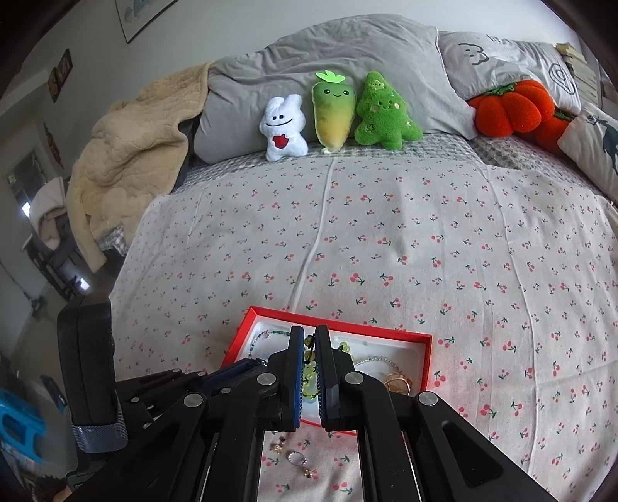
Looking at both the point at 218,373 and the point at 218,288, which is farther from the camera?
the point at 218,288

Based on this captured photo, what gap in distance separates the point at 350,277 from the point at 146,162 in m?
0.841

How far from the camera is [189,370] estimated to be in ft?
0.825

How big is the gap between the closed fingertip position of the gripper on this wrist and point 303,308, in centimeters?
15.2

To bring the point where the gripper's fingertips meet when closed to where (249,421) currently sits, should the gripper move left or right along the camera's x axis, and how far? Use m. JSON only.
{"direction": "left", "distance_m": 0.019}

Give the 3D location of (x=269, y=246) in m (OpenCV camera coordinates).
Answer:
(-0.065, -0.040, 0.369)

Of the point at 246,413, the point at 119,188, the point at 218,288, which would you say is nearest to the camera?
the point at 246,413

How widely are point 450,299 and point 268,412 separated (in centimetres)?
23.9

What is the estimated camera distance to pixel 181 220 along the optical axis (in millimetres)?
492

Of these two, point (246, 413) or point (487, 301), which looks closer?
point (246, 413)

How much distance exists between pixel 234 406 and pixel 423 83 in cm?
71.7

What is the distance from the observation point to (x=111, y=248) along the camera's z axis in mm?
725

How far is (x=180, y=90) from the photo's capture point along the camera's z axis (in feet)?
2.184

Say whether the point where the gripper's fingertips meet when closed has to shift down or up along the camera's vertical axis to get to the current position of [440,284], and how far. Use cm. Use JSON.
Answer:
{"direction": "up", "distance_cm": 2.2}

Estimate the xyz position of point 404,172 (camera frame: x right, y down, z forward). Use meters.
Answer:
(0.157, -0.168, 0.352)

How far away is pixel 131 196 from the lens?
695 mm

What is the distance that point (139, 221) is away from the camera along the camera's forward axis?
23.79 inches

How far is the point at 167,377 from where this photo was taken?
15.6 centimetres

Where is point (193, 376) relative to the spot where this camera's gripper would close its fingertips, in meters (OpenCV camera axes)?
(-0.094, 0.047, 0.030)

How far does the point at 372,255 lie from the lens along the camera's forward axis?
0.992 feet

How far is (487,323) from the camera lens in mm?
204

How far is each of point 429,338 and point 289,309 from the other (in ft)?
0.542

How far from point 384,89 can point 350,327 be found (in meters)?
0.533

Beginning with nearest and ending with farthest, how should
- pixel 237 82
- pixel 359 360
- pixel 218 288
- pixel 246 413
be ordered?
pixel 246 413, pixel 359 360, pixel 218 288, pixel 237 82

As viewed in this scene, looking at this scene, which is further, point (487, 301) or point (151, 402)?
point (487, 301)

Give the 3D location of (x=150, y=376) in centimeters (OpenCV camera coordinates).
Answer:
(-13.6, 8.8, 15.4)

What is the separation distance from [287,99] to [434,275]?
548 millimetres
